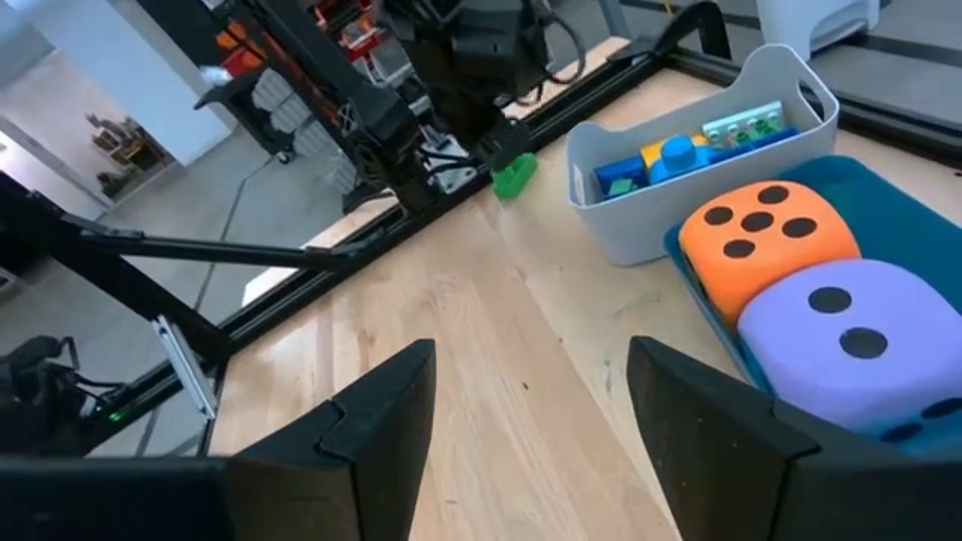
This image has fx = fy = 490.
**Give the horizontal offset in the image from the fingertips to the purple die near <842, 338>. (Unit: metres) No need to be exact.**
0.15 metres right

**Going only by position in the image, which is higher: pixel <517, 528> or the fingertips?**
the fingertips

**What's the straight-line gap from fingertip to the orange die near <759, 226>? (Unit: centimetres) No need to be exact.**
24 centimetres

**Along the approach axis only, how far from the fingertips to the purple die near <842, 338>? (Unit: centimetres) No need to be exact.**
10 centimetres

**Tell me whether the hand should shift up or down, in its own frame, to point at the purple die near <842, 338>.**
down

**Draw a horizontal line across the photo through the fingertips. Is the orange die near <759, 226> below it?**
no

